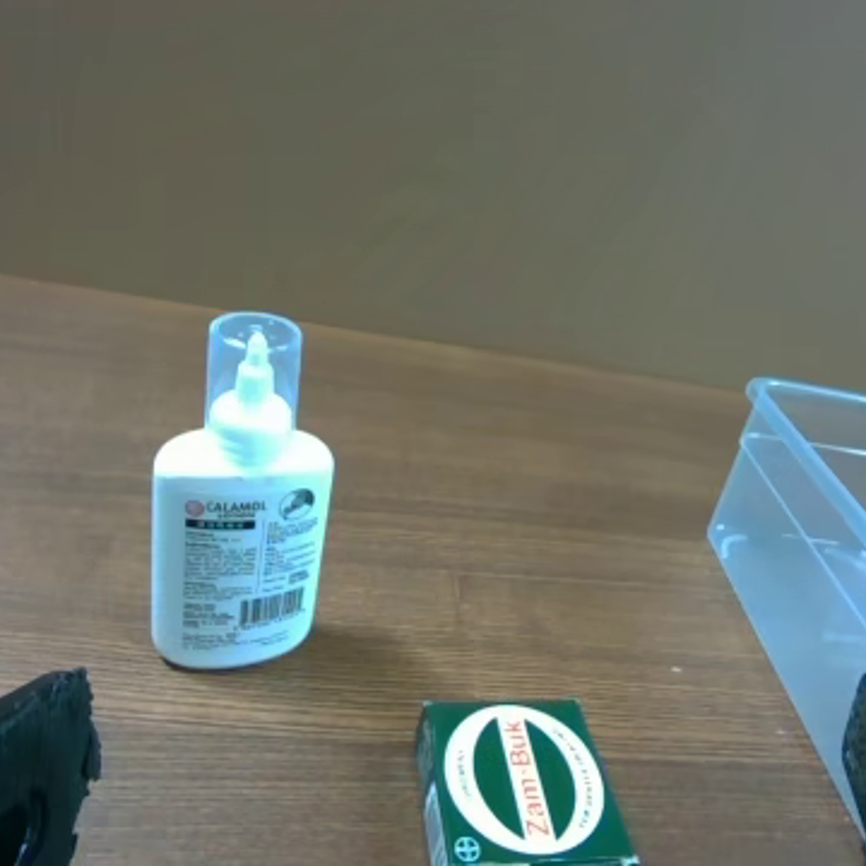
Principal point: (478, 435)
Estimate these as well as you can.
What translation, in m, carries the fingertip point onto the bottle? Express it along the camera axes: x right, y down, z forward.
(-0.077, -0.022, 0.167)
